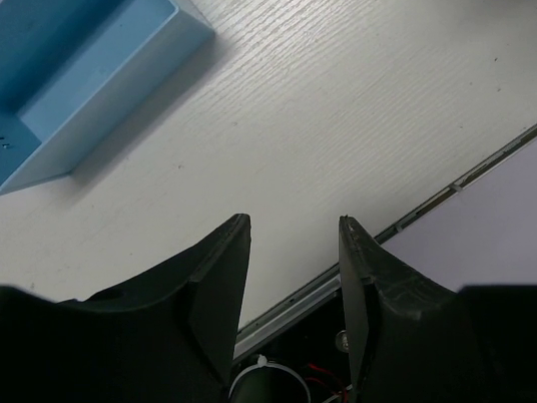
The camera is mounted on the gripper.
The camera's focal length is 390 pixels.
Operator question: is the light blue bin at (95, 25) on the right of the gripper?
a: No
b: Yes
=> a
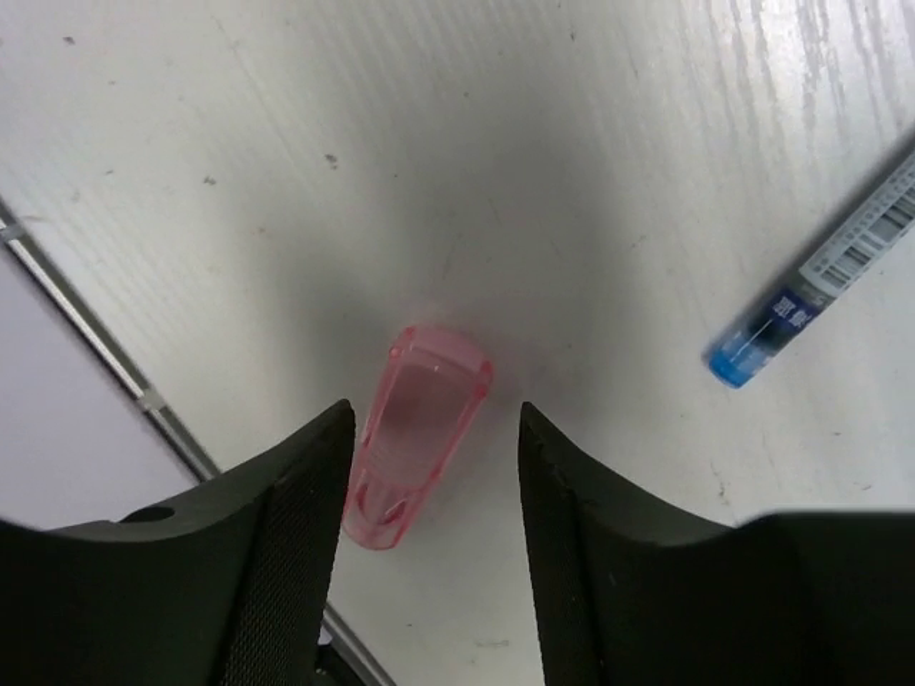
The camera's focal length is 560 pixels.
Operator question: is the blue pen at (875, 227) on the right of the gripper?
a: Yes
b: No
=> a
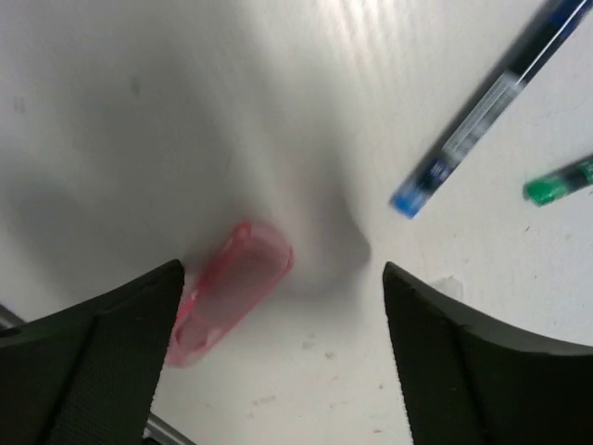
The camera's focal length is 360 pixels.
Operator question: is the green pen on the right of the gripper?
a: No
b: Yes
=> b
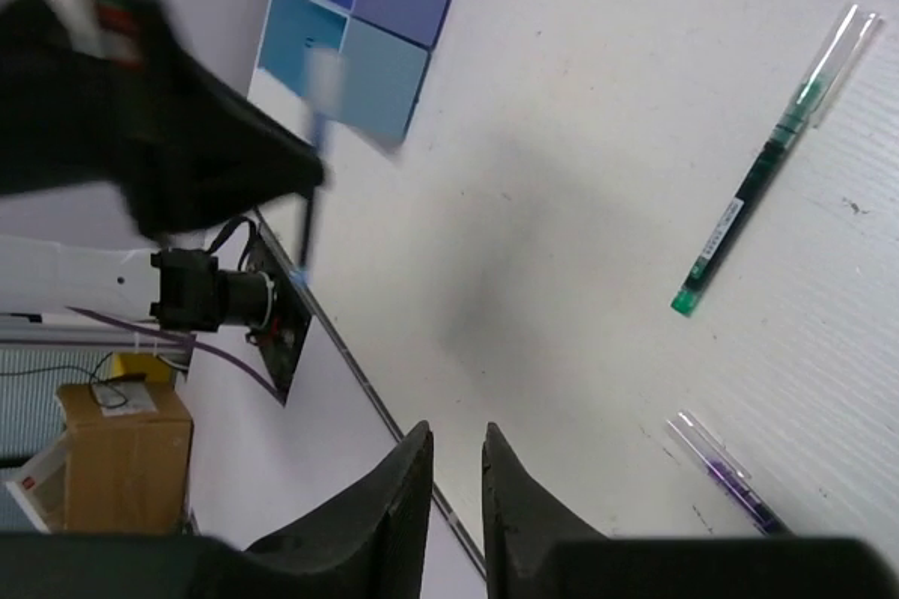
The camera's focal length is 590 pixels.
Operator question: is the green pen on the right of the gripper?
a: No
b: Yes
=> b
